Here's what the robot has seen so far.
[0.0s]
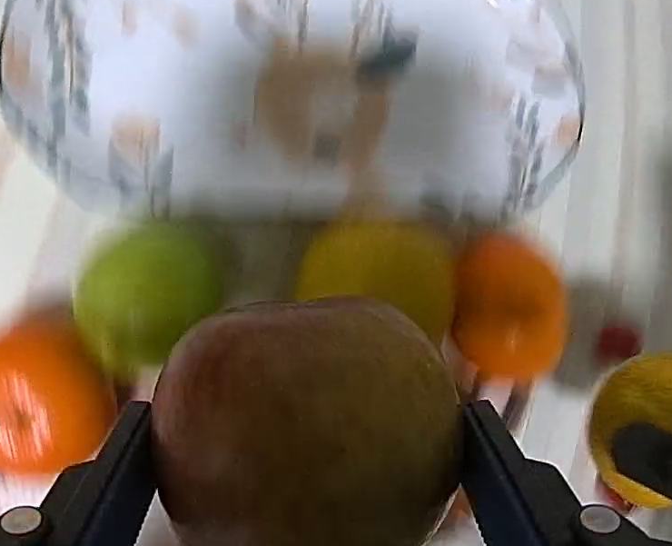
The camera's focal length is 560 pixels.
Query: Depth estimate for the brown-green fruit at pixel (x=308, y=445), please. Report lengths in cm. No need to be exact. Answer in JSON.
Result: {"answer_cm": 8}
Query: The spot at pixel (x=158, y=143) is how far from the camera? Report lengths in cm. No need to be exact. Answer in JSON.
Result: {"answer_cm": 21}
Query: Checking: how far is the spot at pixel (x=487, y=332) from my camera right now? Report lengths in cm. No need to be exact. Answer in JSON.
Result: {"answer_cm": 20}
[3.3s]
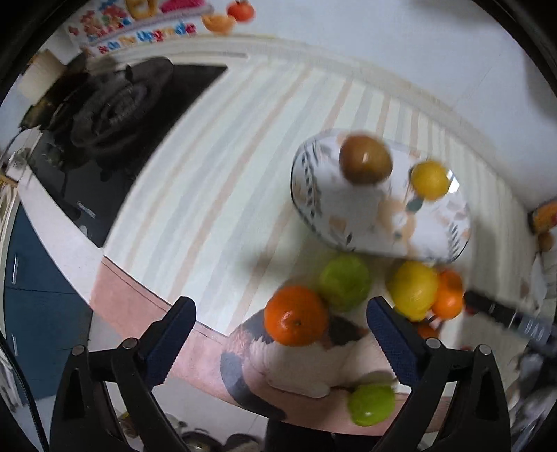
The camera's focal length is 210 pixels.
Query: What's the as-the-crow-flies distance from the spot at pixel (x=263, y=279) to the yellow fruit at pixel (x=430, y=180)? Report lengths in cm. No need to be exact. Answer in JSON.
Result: {"answer_cm": 24}
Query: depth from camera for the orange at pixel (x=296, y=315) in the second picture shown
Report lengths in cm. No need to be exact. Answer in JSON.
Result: {"answer_cm": 18}
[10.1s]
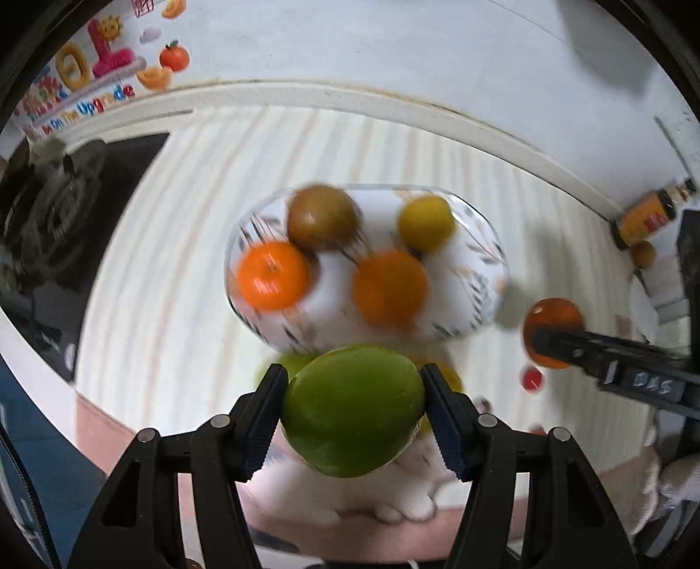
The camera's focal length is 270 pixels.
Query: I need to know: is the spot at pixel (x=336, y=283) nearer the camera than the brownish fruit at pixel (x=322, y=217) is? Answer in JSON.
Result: {"answer": false}
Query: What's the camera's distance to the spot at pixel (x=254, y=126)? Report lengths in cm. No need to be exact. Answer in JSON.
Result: {"answer_cm": 31}
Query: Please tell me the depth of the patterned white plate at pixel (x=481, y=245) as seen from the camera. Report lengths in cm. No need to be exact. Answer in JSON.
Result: {"answer_cm": 27}
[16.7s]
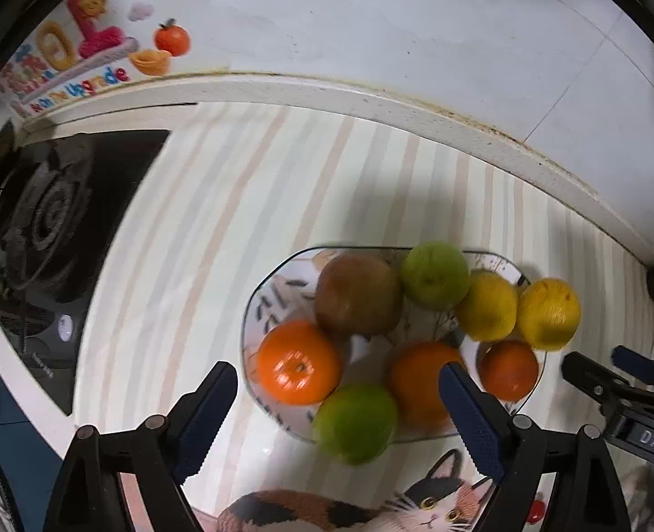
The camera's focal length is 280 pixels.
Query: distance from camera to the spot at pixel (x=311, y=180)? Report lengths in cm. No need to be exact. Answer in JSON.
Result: {"answer_cm": 28}
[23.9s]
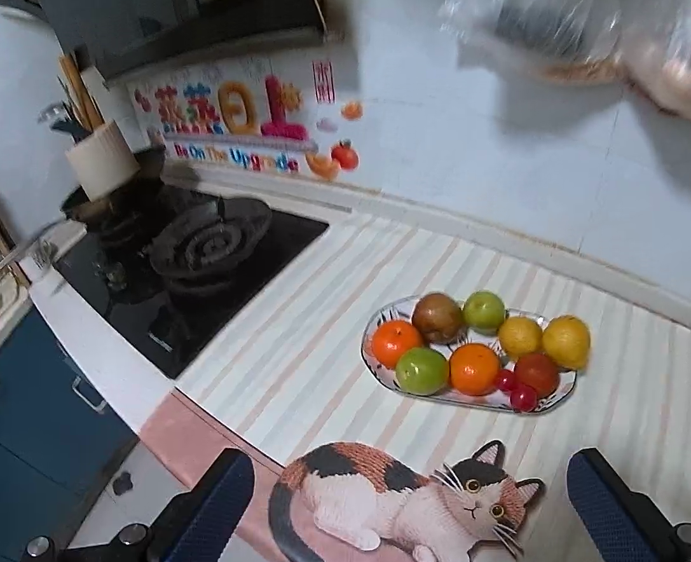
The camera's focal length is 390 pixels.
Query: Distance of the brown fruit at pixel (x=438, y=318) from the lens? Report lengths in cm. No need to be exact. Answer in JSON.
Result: {"answer_cm": 46}
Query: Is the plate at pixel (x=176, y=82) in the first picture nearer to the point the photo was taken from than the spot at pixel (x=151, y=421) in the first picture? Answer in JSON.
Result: {"answer": false}
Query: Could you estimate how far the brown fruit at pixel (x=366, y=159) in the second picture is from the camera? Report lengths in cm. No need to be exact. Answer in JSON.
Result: {"answer_cm": 20}
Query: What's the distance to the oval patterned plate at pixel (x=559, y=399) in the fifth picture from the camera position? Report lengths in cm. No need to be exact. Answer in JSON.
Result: {"answer_cm": 39}
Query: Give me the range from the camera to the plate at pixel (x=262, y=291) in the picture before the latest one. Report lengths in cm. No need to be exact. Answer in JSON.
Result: {"answer_cm": 22}
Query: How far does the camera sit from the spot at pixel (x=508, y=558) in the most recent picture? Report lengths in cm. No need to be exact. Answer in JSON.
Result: {"answer_cm": 29}
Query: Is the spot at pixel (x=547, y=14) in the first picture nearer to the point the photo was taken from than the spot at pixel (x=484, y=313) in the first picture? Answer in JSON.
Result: {"answer": false}
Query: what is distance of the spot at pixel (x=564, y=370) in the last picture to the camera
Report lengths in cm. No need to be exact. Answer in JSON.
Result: {"answer_cm": 42}
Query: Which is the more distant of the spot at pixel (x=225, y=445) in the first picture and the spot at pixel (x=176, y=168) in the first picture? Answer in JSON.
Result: {"answer": "spot at pixel (x=176, y=168) in the first picture"}
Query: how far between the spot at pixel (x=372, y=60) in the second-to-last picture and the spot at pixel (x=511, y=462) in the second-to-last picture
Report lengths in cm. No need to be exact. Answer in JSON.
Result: {"answer_cm": 32}
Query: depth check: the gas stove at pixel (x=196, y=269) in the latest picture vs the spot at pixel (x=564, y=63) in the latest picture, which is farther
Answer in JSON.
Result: {"answer": "gas stove at pixel (x=196, y=269) in the latest picture"}
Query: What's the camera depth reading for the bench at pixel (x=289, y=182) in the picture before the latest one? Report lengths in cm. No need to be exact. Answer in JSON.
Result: {"answer_cm": 28}
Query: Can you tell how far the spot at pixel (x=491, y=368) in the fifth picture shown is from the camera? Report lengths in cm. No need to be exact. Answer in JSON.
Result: {"answer_cm": 41}
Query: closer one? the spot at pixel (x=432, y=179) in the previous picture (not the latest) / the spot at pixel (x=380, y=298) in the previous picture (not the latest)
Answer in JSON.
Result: {"answer": "spot at pixel (x=380, y=298) in the previous picture (not the latest)"}
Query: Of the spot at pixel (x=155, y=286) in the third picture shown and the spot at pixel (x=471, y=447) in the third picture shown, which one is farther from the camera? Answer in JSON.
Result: {"answer": "spot at pixel (x=155, y=286) in the third picture shown"}
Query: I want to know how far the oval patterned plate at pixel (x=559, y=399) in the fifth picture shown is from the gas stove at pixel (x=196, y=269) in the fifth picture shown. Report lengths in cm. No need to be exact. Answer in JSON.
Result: {"answer_cm": 60}
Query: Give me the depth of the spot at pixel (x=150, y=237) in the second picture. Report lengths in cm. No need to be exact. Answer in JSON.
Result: {"answer_cm": 24}
